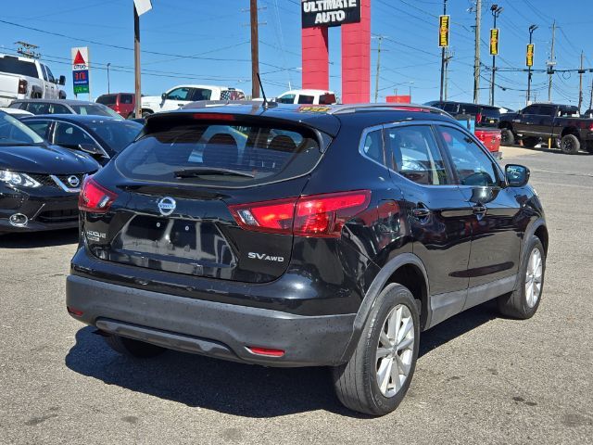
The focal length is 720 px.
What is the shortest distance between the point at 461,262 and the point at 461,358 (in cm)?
71

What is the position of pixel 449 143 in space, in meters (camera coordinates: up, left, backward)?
(0.54, -1.04, -4.88)

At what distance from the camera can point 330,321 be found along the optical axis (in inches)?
136

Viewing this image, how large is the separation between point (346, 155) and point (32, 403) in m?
2.16

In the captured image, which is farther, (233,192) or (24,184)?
(24,184)

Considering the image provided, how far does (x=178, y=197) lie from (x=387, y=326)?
1295 mm

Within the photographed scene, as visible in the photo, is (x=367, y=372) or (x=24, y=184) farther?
(x=24, y=184)

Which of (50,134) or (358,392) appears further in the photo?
(50,134)

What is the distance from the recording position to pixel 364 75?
3712 cm

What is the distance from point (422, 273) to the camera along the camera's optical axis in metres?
4.10

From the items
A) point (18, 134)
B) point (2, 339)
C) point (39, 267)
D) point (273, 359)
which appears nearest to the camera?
point (273, 359)

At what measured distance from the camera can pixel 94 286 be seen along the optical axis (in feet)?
12.5

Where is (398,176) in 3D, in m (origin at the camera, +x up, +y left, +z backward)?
(0.26, -0.58, -4.04)

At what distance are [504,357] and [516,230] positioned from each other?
1031mm

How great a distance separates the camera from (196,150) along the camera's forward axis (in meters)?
3.91

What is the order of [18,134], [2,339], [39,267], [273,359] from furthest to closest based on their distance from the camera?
[18,134] > [39,267] > [2,339] > [273,359]

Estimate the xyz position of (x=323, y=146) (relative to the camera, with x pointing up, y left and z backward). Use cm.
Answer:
(39, -14, -369)

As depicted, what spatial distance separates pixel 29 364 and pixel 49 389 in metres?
0.47

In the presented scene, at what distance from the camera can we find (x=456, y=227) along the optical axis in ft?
14.7

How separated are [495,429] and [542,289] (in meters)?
2.98

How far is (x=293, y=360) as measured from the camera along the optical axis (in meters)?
3.43

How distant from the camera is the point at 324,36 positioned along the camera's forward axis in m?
37.6

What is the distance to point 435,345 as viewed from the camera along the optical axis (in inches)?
202
